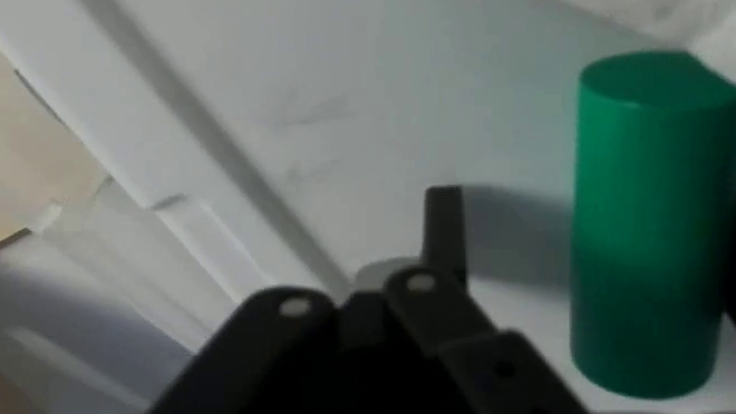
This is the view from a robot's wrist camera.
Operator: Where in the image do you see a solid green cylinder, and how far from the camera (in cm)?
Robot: (660, 222), 13.4 centimetres
